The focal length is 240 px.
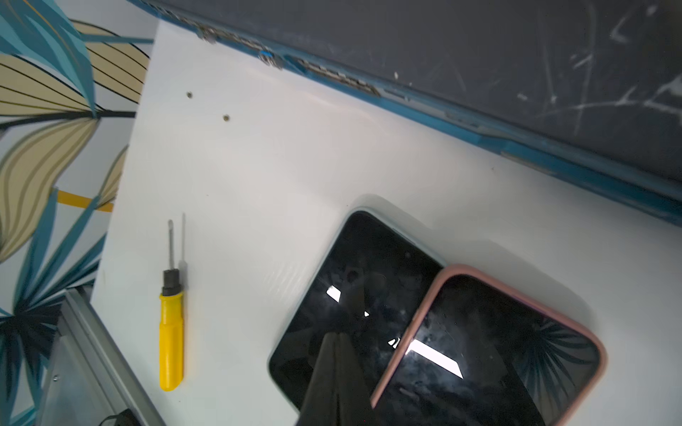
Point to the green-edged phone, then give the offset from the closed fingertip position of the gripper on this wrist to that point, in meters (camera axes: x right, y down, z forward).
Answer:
(354, 295), offset (0.011, 0.000, 0.059)

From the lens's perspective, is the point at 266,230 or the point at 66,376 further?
the point at 66,376

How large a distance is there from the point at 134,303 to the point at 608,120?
1.347 ft

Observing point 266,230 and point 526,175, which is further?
point 266,230

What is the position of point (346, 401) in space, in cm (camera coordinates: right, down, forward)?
(0.3, 4.7, 6.3)

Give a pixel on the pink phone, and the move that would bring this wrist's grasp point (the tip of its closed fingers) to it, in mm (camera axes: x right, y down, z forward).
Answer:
(498,354), offset (82, 18, 27)

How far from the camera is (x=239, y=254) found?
0.21 metres

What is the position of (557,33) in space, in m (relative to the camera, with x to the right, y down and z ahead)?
(0.078, -0.058, 0.084)

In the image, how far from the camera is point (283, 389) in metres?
0.18

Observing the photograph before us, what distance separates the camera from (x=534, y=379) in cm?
11.6

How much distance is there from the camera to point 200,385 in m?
0.23

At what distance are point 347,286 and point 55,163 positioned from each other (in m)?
0.40

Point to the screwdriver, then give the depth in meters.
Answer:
(171, 313), 0.233 meters

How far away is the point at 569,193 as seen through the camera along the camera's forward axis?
0.381 feet

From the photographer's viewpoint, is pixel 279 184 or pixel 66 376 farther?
pixel 66 376

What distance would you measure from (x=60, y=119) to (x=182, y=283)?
248 mm

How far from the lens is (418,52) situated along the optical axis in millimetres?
106

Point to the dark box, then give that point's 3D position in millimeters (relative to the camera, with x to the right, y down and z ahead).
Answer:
(480,55), at (57, -57, 95)

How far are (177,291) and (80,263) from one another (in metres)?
0.28

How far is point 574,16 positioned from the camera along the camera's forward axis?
8.2 centimetres

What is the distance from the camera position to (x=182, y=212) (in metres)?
0.24
